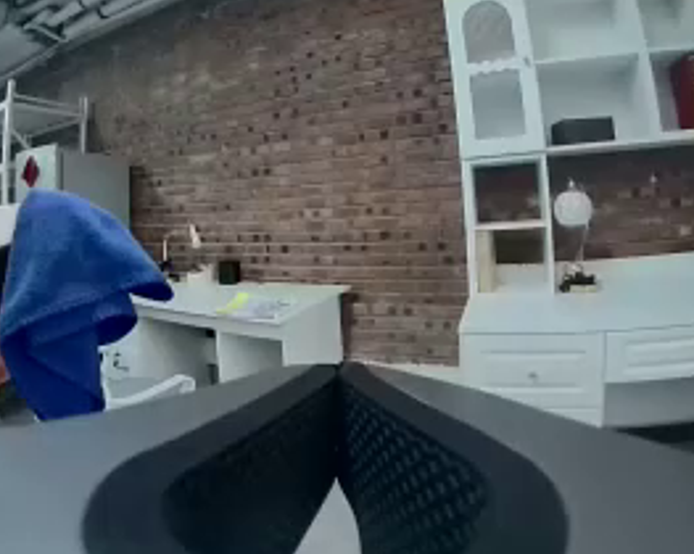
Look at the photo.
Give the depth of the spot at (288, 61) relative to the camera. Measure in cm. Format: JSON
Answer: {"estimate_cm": 187.9}
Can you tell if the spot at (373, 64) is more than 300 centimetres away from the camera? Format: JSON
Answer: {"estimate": false}
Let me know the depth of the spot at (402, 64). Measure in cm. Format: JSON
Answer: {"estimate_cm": 167.0}
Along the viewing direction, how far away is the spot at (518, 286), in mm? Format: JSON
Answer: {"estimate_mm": 1496}
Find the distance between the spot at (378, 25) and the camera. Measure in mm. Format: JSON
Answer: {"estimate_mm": 1670}
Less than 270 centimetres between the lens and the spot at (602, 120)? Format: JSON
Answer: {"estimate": true}
